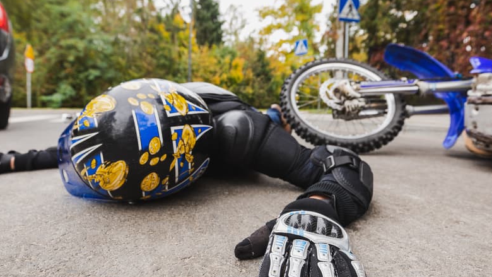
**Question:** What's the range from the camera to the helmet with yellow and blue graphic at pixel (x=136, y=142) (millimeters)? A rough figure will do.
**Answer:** Approximately 672 millimetres.

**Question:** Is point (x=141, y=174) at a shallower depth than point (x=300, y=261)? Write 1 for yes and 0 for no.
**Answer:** 0

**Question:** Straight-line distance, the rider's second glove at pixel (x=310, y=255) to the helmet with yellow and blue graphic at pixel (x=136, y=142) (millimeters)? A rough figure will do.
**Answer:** My estimate is 358 millimetres.

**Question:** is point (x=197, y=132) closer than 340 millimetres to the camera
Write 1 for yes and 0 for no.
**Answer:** 0

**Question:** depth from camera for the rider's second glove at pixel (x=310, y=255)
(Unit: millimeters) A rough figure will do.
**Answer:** Somewhere near 555 millimetres.

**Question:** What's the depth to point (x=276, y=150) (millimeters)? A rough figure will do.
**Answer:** Point (x=276, y=150) sits about 821 millimetres away.

